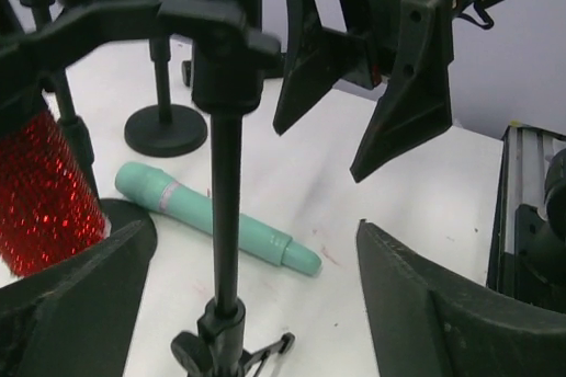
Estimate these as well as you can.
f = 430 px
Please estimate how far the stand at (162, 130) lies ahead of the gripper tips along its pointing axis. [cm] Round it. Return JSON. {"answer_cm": 33}
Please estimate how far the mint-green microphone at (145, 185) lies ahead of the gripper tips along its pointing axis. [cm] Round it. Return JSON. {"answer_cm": 20}
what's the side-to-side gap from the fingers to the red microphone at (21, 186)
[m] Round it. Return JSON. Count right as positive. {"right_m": -0.07}
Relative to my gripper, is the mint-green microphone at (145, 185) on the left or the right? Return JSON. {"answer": "left"}
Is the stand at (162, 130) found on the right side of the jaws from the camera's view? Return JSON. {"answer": false}
